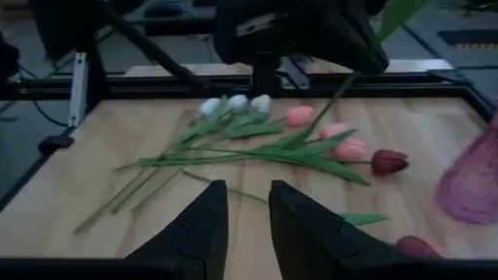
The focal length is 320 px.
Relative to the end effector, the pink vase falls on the right.
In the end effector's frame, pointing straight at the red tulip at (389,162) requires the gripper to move down.
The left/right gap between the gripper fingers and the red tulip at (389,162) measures 21.4 cm to the right.
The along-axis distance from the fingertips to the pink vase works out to 21.2 cm.
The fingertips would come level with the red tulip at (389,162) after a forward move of 29.2 cm.
